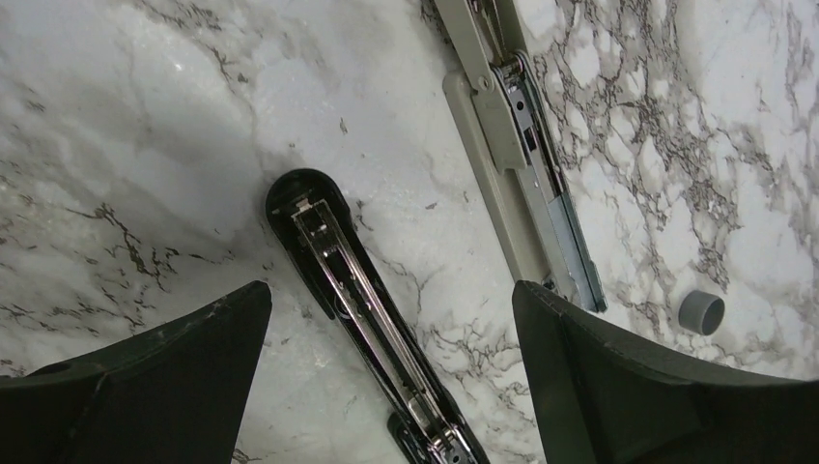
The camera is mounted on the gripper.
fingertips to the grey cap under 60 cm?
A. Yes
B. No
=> A
